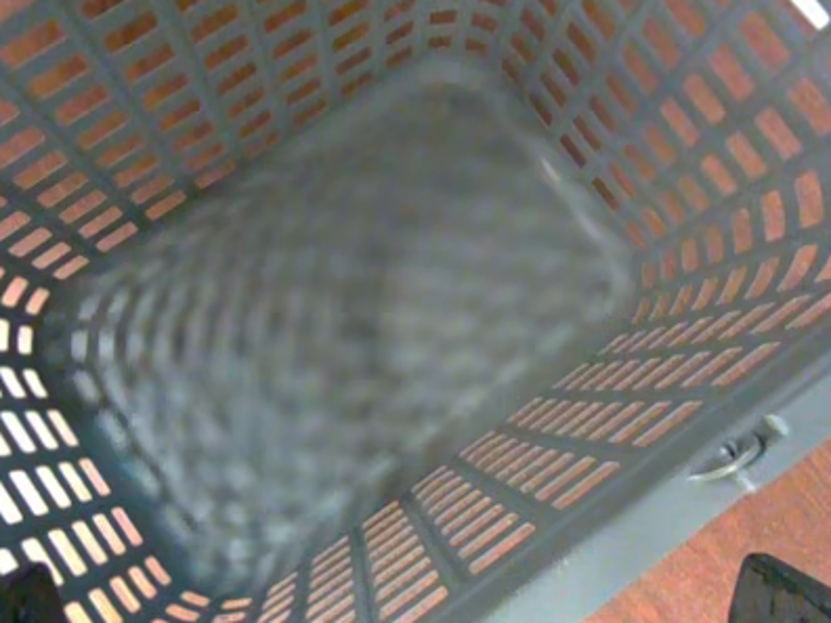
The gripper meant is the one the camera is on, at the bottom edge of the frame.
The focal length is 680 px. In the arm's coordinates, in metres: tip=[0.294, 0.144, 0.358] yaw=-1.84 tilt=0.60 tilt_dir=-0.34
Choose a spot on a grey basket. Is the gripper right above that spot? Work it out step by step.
Grey basket: pixel (80, 168)
Going straight down, the gripper lands at: (373, 484)
Error right in the picture ≈ -0.156 m
Error up in the picture ≈ 0.164 m
Picture right, in the arm's axes = (cos(yaw), sin(yaw)) = (cos(-1.84), sin(-1.84)) = (-0.266, -0.964)
Picture up, in the arm's axes = (-sin(yaw), cos(yaw)) = (0.964, -0.266)
Move = error right * picture right + error up * picture up = -0.156 * (-0.266, -0.964) + 0.164 * (0.964, -0.266) = (0.200, 0.107) m
Target = tip + move = (0.294, 0.144) + (0.200, 0.107) = (0.494, 0.251) m
Length of the move = sqrt(0.200^2 + 0.107^2) = 0.227 m
Lined up (within 0.02 m)? 0.227 >= 0.02, so no
